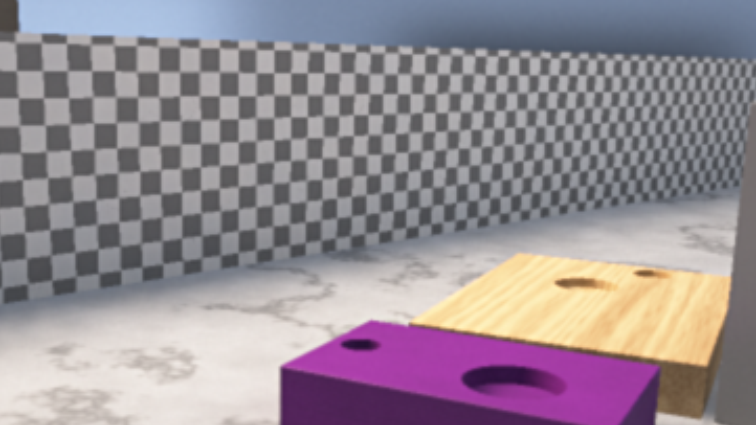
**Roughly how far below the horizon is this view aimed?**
9 degrees

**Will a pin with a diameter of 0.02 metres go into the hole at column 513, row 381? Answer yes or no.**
yes

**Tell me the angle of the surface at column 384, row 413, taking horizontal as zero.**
90 degrees

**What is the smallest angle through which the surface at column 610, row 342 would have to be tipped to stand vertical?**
88 degrees

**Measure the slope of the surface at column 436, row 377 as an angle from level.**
0 degrees

